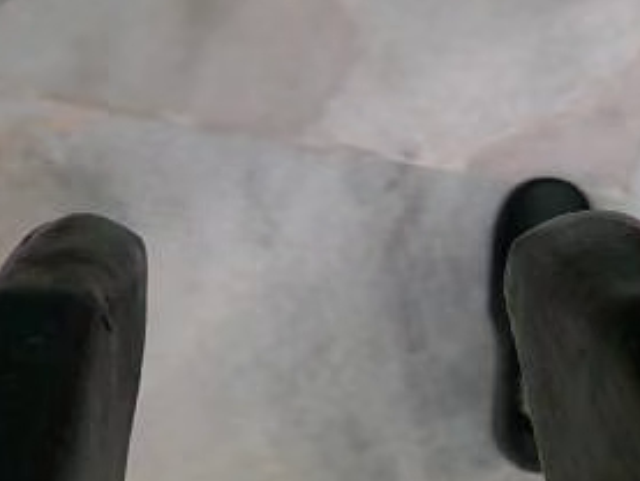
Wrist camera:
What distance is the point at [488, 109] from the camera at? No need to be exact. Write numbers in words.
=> Twenty-five inches.
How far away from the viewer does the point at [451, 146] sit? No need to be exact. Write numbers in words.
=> Twenty-five inches.
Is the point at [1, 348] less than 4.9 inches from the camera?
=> Yes.
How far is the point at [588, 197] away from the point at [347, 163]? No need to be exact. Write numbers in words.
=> Six inches.
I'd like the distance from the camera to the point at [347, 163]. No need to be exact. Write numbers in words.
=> Twenty-five inches.
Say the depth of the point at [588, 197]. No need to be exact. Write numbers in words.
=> Twenty-five inches.
